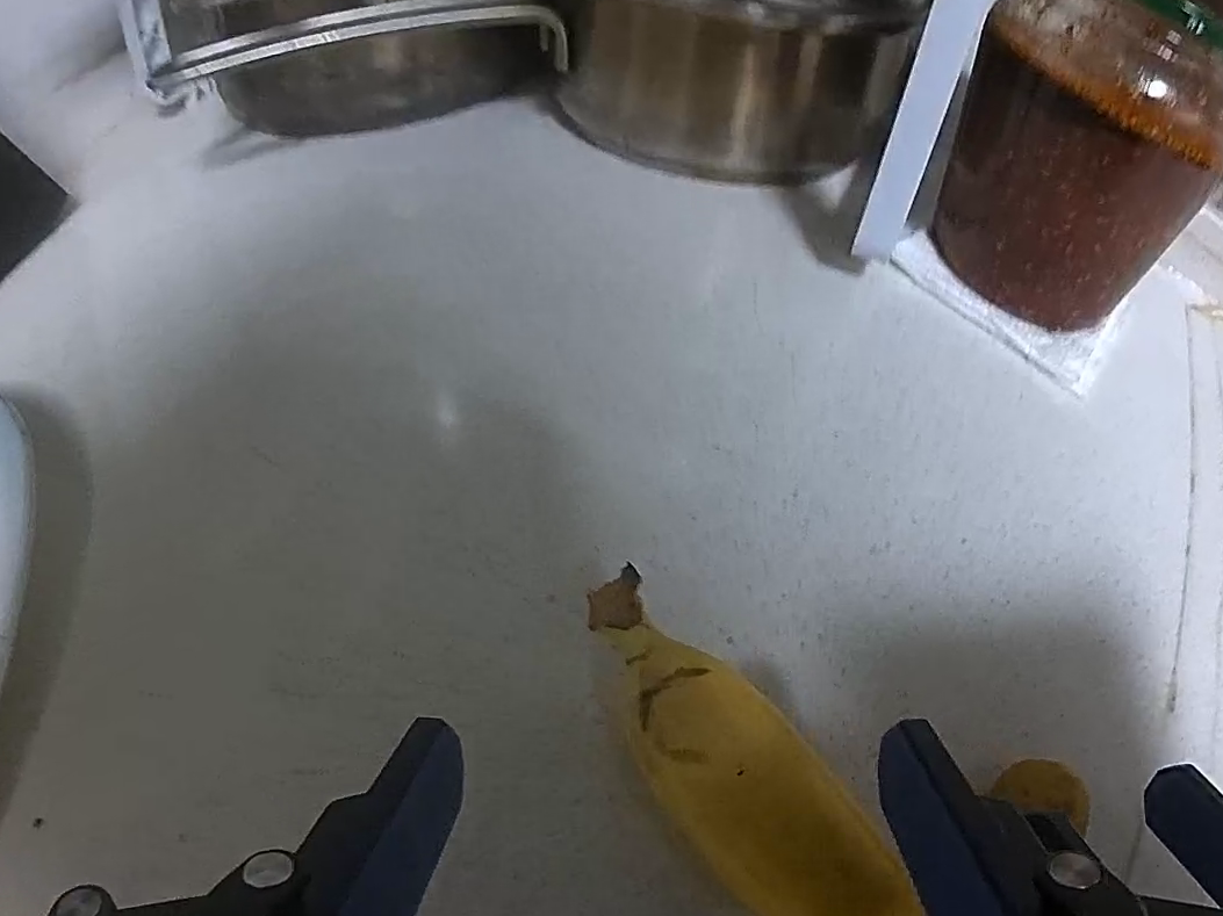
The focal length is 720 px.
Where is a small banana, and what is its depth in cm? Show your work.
Location: (752, 795)
Edges: (696, 848), (816, 753)
Span in the image = √((816 - 696)² + (848 - 753)²) = 153 px
True span ≈ 2.9 cm
Distance from the camera = focal length × true span / span in the image = 720 × 2.9 / 153 = 13.6 cm
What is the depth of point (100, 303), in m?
0.205
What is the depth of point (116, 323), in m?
0.200
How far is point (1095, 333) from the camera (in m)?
0.247
